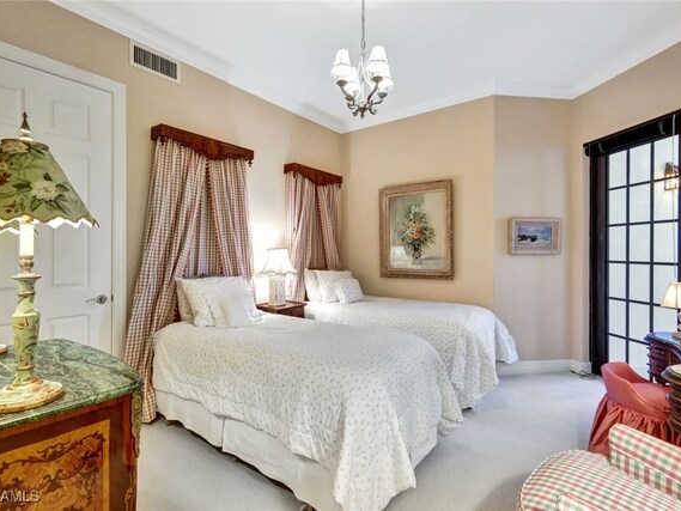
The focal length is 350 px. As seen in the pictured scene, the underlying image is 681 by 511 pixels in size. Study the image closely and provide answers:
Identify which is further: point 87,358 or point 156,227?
point 156,227

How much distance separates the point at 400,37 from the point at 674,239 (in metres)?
3.07

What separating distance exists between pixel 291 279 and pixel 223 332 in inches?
69.2

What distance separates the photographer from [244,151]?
12.0ft

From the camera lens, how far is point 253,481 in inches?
85.7

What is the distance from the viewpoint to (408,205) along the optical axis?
466 centimetres

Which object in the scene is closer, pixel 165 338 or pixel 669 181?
pixel 165 338

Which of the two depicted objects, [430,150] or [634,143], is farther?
[430,150]

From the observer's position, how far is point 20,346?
3.70 ft

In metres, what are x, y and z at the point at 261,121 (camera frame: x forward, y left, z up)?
(4.02, 0.91, 1.54)

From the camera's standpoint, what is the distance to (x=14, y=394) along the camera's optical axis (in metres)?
1.06

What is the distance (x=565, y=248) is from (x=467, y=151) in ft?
5.33

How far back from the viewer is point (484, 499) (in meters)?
2.03

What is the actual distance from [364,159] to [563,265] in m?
2.88

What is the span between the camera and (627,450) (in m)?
1.37

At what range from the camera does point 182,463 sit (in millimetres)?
2342

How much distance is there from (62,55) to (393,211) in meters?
3.64

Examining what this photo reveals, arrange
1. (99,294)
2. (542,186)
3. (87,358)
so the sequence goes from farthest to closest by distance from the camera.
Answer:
(542,186), (99,294), (87,358)

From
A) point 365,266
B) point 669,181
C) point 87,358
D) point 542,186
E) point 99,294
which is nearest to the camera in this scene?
point 87,358

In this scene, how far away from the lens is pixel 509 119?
13.3 ft

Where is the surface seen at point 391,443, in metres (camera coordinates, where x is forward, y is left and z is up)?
(1.81, -0.27, -0.97)

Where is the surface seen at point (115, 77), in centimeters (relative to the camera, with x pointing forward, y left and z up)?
(281, 181, 143)

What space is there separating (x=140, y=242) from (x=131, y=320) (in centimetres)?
65
